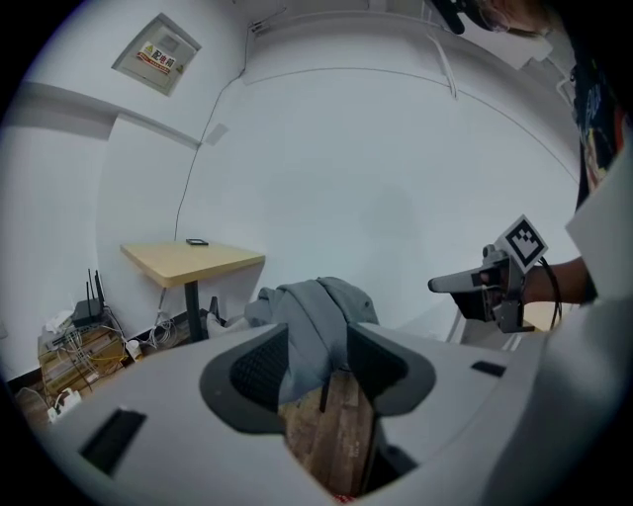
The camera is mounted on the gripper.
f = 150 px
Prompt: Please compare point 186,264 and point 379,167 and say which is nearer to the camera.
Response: point 186,264

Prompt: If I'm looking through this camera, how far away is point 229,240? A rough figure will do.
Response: 94 centimetres

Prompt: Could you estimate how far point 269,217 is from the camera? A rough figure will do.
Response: 87 centimetres

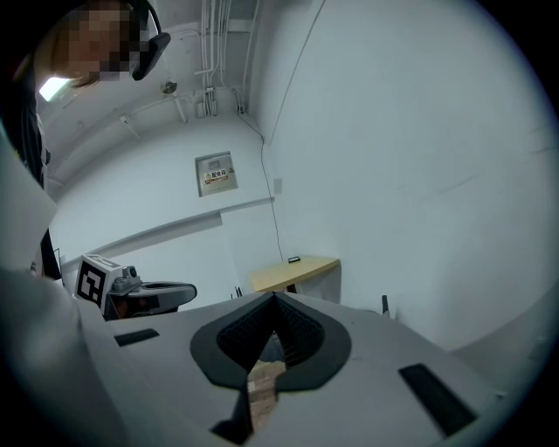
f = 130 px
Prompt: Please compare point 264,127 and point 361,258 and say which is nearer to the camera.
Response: point 361,258

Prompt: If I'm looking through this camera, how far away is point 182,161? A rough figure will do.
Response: 138 centimetres

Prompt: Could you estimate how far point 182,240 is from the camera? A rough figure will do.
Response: 134 centimetres

